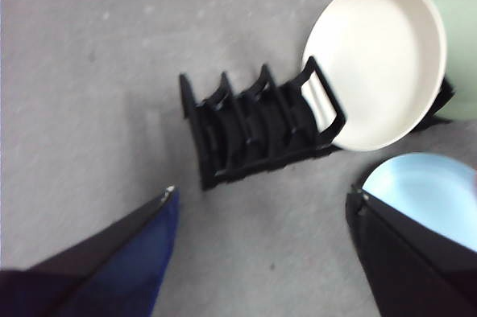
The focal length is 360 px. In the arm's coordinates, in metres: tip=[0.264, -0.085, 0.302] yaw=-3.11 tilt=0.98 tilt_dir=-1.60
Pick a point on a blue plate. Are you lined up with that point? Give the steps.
Blue plate: pixel (427, 197)
Going straight down, the gripper lands: below the image
Error right in the image ~ 0.234 m
Error up in the image ~ 0.141 m
Image right, in the arm's axes = (cos(yaw), sin(yaw)) = (cos(-3.11), sin(-3.11)) = (-1.000, -0.032)
Image up, in the arm's axes = (-sin(yaw), cos(yaw)) = (0.032, -1.000)
Move = error right * image right + error up * image up = 0.234 * (-1.000, -0.032) + 0.141 * (0.032, -1.000) = (-0.229, -0.148) m
New position = tip + move = (0.264, -0.085) + (-0.229, -0.148) = (0.035, -0.233) m
Length of the move = sqrt((-0.229)**2 + (-0.148)**2) = 0.273 m
Lined up (within 0.02 m)? 0.273 >= 0.02, so no
